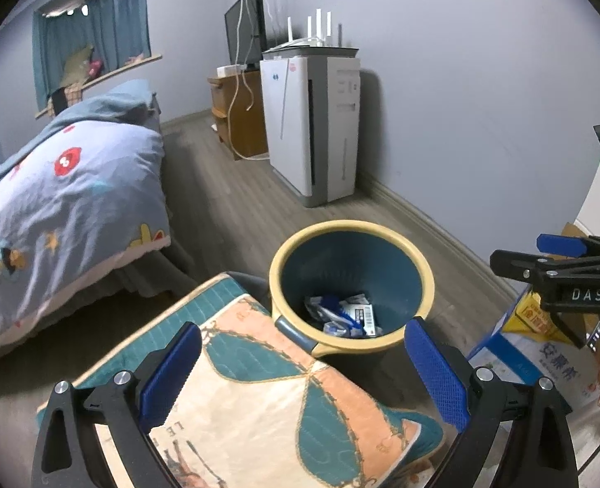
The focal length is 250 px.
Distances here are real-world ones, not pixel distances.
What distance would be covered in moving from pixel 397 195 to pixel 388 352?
59.1cm

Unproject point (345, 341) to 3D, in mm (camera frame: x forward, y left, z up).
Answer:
(299, -57, -122)

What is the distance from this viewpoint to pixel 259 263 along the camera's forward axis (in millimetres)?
779

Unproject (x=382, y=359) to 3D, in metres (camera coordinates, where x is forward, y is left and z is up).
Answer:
(0.526, -0.193, -0.269)

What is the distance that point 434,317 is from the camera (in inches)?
23.39

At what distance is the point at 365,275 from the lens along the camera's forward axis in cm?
53.7

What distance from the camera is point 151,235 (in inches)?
16.01

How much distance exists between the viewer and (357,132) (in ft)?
2.847

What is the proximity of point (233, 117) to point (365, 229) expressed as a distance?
1100mm

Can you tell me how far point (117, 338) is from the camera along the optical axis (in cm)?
56.8

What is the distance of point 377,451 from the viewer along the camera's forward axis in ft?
0.693

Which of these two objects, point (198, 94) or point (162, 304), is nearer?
point (162, 304)

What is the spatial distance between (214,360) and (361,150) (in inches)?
37.14

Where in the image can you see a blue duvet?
(57, 209)

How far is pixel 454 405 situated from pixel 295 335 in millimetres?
274

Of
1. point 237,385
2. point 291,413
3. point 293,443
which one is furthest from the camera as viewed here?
point 237,385

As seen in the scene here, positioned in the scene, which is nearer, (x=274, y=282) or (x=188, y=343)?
(x=188, y=343)

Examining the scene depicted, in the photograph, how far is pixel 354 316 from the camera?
533 mm

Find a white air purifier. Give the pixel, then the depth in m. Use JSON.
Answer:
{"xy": [316, 128], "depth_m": 0.782}
